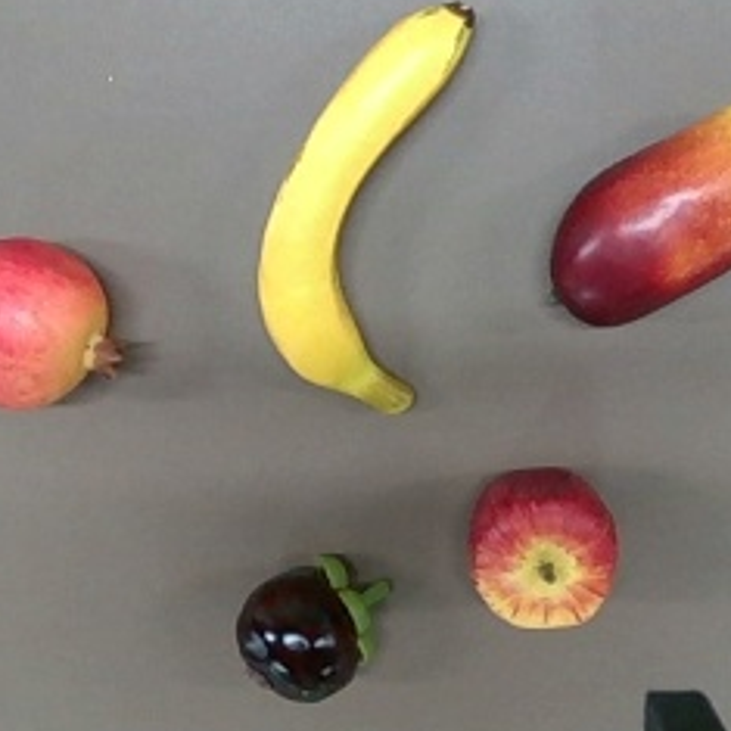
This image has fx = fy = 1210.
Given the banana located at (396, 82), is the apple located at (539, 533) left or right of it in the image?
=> right
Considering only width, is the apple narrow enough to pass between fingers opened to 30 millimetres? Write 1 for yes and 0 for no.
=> 0
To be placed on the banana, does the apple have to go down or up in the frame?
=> up
